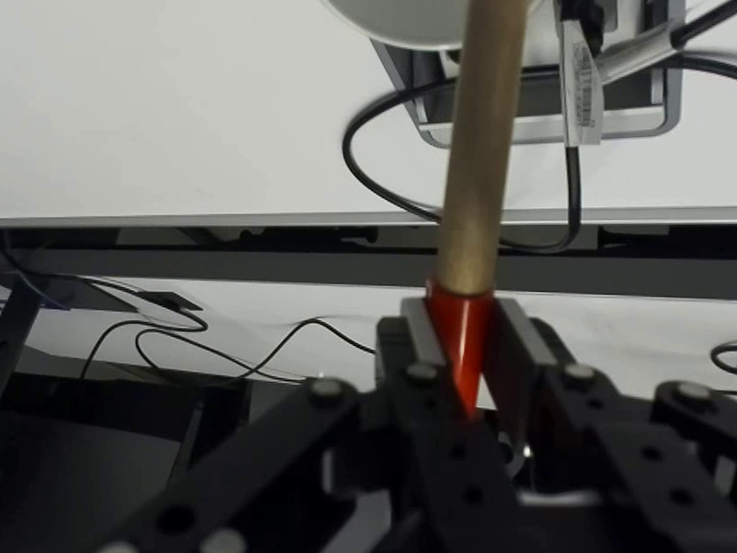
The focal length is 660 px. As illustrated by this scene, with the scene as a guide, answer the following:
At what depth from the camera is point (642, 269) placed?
655mm

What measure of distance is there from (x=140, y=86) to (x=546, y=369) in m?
0.436

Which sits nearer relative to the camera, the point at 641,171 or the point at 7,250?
the point at 641,171

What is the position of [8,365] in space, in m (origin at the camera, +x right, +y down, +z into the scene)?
(-0.566, 0.139, 1.015)

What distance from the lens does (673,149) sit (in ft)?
1.434

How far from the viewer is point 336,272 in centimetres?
79.4

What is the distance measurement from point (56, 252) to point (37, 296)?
0.142 m

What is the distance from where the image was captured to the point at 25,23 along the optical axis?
0.435m

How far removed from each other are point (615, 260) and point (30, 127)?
0.565m

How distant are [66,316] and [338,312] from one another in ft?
2.235

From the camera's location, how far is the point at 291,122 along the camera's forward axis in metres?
0.492

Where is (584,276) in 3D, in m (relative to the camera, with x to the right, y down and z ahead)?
(0.217, -0.001, 0.676)

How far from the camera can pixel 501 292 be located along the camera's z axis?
0.708 meters

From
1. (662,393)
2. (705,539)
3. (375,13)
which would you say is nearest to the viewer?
(705,539)

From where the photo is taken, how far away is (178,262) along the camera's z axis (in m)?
0.888

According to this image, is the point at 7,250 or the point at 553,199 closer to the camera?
the point at 553,199

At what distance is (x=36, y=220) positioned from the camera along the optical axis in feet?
2.584
